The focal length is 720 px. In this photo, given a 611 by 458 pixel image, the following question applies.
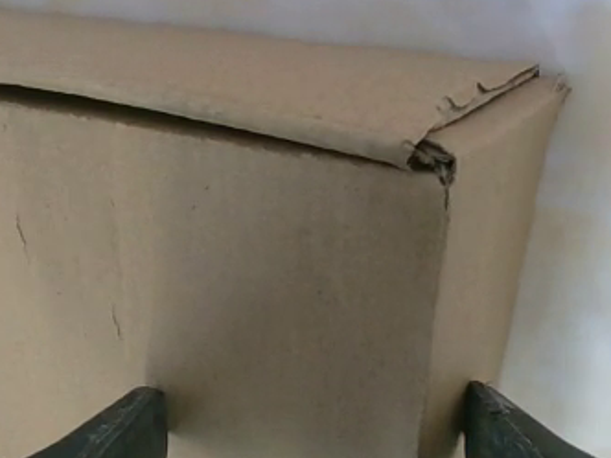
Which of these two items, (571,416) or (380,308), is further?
(571,416)

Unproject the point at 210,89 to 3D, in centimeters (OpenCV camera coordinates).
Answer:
(-1.5, -2.2, 11.8)

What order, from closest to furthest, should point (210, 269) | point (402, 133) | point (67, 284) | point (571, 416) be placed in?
point (402, 133), point (210, 269), point (67, 284), point (571, 416)

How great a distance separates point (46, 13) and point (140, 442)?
0.133 metres

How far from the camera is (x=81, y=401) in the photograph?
155mm

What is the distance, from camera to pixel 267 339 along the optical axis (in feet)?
0.390

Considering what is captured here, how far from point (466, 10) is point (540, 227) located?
0.153ft

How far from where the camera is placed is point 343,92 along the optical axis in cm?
11.7

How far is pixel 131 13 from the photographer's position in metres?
0.190

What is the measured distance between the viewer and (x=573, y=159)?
14.5cm

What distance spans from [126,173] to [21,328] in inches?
2.21

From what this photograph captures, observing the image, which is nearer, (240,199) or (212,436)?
(240,199)

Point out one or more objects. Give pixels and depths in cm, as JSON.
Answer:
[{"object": "box", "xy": [116, 219], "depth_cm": 12.8}]

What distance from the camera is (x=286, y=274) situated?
0.112 m

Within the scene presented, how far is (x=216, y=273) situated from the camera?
12.0 cm

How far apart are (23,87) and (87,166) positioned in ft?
0.077

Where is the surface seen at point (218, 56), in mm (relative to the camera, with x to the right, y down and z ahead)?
(-17, -33, 144)

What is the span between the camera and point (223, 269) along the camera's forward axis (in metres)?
0.119
